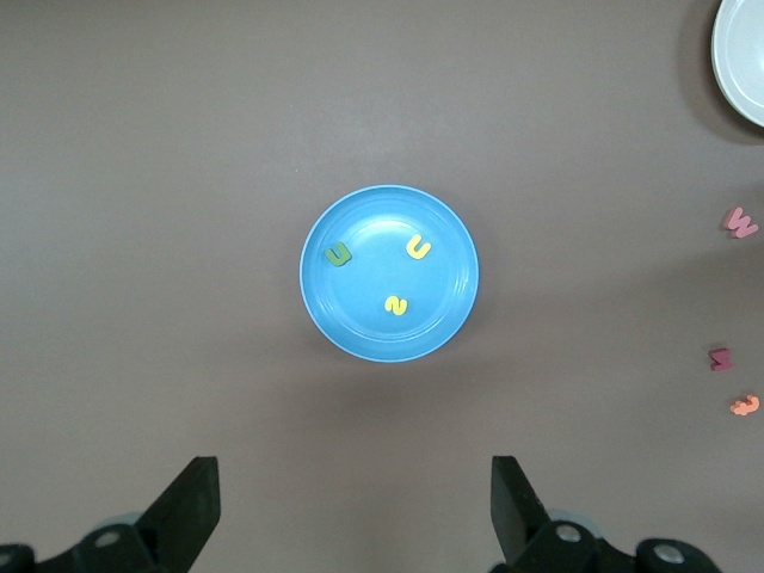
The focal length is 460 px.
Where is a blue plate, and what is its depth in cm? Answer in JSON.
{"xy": [388, 263], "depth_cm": 52.7}
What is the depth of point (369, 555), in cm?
59.0
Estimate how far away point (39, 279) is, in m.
0.536
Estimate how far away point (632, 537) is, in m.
0.587
